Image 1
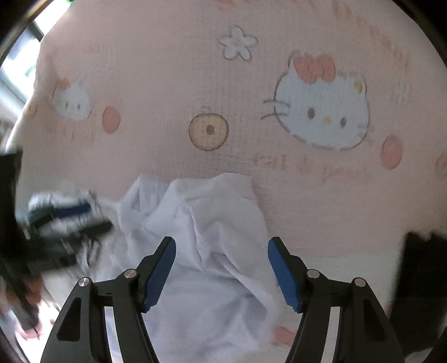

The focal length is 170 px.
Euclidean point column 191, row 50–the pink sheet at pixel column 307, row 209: 13.3 inches
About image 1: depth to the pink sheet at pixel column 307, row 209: 10.3 inches
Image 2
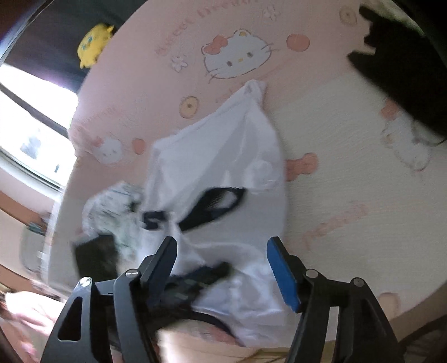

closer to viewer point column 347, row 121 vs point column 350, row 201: point column 350, row 201
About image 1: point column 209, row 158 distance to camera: 11.9 inches
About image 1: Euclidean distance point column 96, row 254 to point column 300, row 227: 16.1 inches
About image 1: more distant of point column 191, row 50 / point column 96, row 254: point column 96, row 254
